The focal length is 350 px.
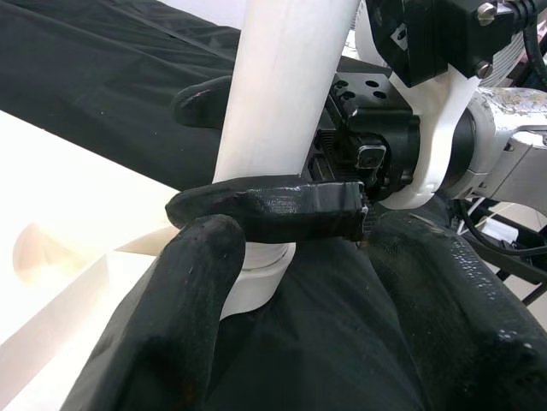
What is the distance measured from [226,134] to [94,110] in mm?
203

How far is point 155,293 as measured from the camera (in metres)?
0.062

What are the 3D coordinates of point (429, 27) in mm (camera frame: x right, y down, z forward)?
(53, -60, 117)

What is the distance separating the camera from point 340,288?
20.7 cm

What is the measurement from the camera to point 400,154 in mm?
148

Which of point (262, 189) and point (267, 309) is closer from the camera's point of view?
point (262, 189)

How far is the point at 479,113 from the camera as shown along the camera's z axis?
16.4cm

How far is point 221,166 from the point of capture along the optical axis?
13.6cm

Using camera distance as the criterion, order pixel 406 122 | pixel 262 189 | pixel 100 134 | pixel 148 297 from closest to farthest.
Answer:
pixel 148 297
pixel 262 189
pixel 406 122
pixel 100 134

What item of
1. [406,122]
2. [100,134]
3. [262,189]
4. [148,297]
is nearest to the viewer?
[148,297]

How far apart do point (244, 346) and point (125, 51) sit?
349mm

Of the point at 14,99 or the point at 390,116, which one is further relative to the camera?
the point at 14,99

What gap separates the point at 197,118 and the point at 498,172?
15.7 centimetres

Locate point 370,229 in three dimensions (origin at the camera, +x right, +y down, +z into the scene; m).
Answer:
(0.027, 0.008, 0.097)

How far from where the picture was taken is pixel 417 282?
7.3cm

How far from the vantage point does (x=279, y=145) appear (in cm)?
12.3

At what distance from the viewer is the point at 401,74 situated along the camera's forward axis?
135 mm

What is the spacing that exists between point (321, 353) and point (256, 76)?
0.445ft

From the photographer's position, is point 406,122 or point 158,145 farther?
point 158,145

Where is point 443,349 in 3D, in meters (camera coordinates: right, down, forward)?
(0.031, 0.027, 0.063)

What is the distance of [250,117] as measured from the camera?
11.9 cm

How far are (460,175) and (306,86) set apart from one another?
0.357 ft

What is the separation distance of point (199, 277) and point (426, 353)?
1.89 inches
